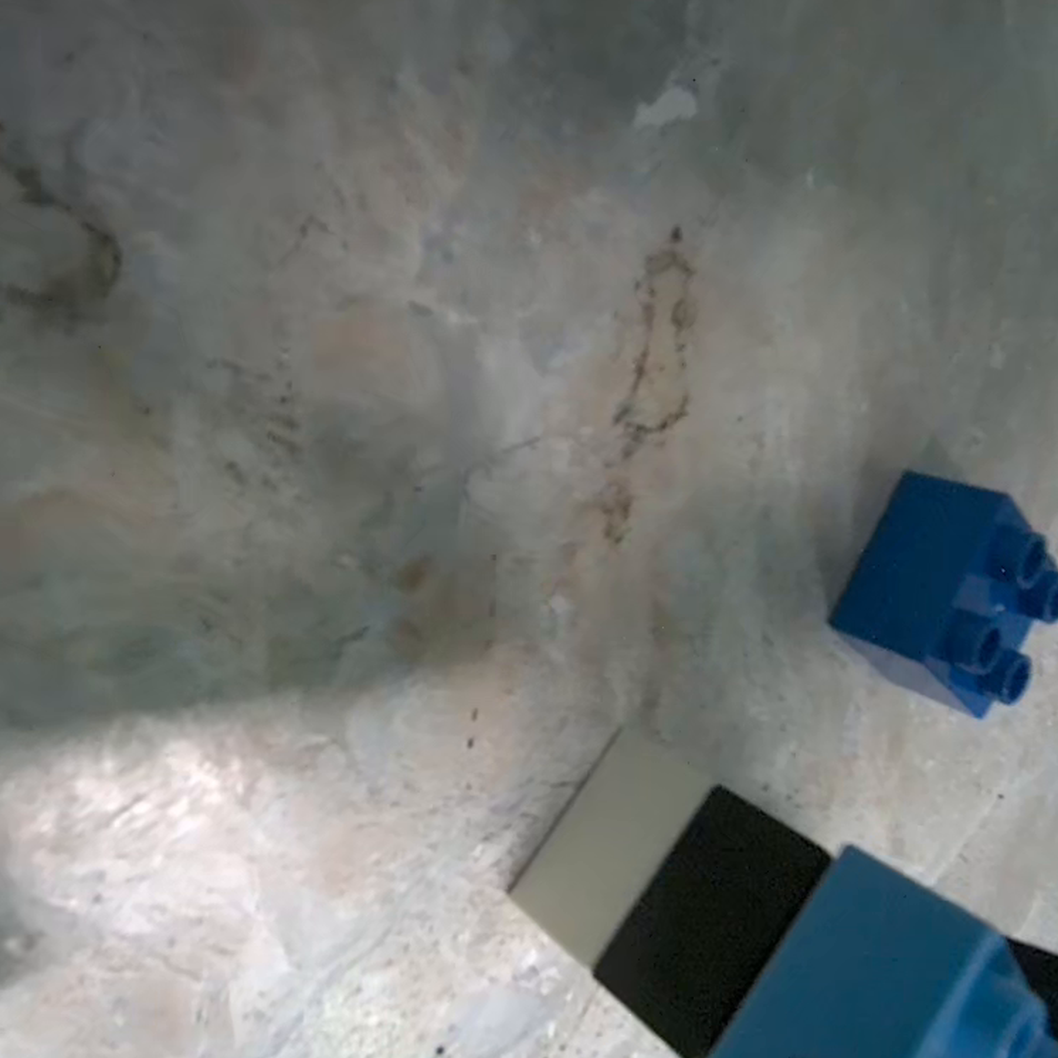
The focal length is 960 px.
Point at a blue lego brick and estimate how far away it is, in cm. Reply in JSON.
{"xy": [955, 580], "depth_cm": 16.5}
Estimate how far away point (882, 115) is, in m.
0.148
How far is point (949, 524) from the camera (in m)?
0.169
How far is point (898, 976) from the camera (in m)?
0.120
